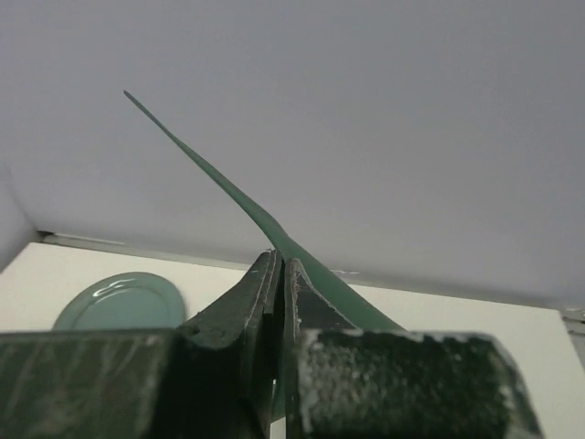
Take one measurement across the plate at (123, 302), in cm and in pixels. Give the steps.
Real size ≈ 20.7 cm
Opposite edges: (68, 302), (183, 298)
Apparent size = √((183 − 68)² + (302 − 298)²) = 115 px
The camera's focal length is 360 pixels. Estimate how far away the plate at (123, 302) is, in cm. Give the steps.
Distance from the camera = focal length × real size ÷ apparent size = 360 × 20.7 ÷ 115 = 64.8 cm
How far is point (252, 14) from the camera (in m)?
0.428
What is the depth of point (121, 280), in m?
0.693
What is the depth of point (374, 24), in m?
0.414
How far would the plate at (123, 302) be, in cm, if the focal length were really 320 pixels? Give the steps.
Distance from the camera = focal length × real size ÷ apparent size = 320 × 20.7 ÷ 115 = 57.6 cm
